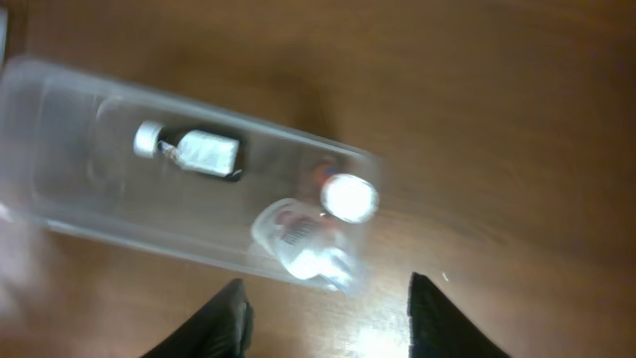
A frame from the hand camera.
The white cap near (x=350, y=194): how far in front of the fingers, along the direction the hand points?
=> 0.145 m
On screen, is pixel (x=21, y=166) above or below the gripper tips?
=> above
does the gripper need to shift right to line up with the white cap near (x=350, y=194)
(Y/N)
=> Y
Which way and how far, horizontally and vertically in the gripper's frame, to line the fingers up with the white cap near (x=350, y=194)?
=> 0.026 m right; 0.041 m down
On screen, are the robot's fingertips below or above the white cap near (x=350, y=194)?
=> below
